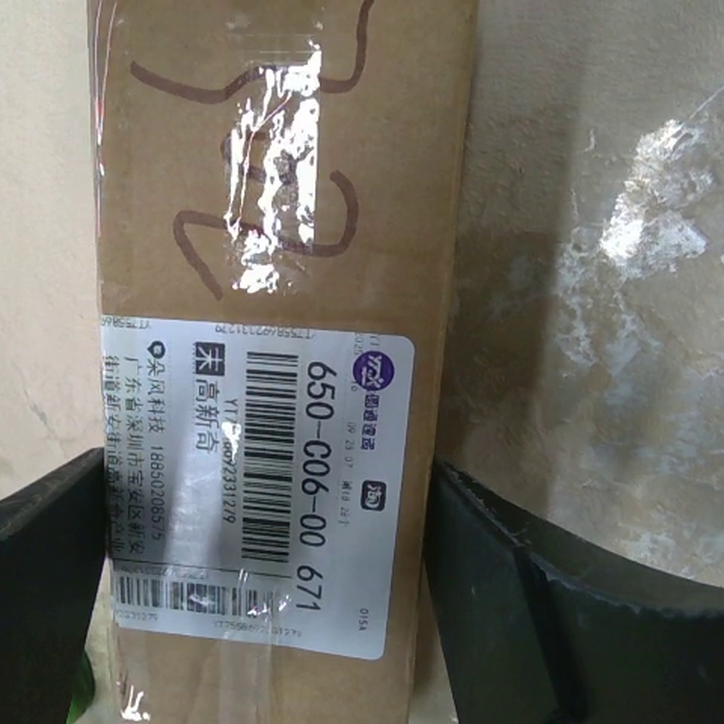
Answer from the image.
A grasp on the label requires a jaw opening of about 6.3 cm.
